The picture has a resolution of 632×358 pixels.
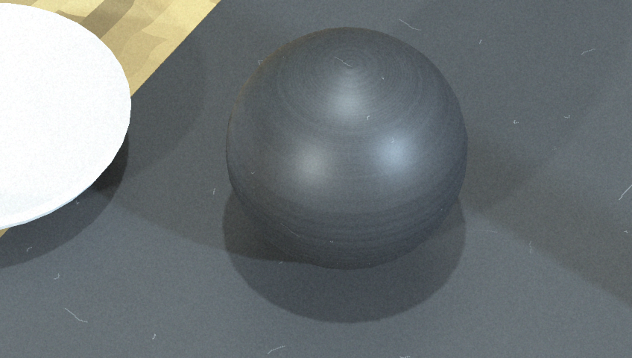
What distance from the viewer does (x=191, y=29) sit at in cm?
59.5

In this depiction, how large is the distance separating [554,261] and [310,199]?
8.6 cm

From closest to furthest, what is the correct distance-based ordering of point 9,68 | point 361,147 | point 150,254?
point 361,147 < point 150,254 < point 9,68

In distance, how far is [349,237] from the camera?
0.50 m

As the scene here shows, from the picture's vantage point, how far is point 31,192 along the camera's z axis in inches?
21.46

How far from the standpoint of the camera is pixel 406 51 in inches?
19.95

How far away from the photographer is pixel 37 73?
57.4 centimetres

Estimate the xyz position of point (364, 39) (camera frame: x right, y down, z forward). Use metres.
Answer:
(0.013, -0.037, 0.504)

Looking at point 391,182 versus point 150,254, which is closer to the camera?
point 391,182

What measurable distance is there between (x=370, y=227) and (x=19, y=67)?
0.14m

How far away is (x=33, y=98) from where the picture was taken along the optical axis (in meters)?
0.57

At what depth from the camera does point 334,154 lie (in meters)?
0.49

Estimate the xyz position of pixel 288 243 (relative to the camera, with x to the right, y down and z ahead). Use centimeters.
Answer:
(-0.8, 1.7, 50.7)

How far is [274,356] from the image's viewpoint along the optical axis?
51.5 cm

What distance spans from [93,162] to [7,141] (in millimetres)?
32

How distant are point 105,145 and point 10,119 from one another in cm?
3.7

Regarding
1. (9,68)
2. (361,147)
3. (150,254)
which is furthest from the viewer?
(9,68)

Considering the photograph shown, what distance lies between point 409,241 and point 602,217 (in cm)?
7.3

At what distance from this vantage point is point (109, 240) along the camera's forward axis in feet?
1.77

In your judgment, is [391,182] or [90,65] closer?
[391,182]

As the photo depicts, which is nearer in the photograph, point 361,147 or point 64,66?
point 361,147

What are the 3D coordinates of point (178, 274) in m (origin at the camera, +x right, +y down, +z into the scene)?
(-0.039, 0.027, 0.533)

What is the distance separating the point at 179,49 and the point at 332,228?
11.9cm
